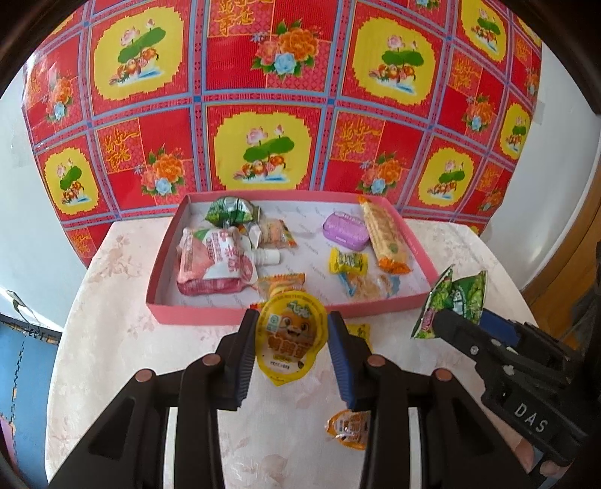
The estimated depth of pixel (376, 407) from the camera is 2 inches.
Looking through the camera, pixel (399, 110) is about 9 inches away.
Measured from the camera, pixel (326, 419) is 5 inches away.
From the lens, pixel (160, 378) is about 3 inches away.
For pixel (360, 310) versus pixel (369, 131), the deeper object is pixel (369, 131).
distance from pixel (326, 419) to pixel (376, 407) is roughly 4 inches
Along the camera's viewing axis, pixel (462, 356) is 7 inches out.
